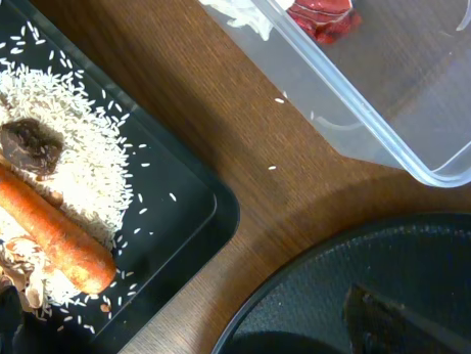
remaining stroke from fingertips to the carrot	11.9 cm
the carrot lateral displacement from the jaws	Left 10.0 cm
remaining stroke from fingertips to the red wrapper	18.2 cm
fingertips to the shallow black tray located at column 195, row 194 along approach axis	15.1 cm
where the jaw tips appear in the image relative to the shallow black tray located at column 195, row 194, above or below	Below
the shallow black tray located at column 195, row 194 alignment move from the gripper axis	Right 0.7 cm; down 4.4 cm
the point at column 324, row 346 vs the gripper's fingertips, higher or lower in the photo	Lower
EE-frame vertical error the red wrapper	Up 7.7 cm
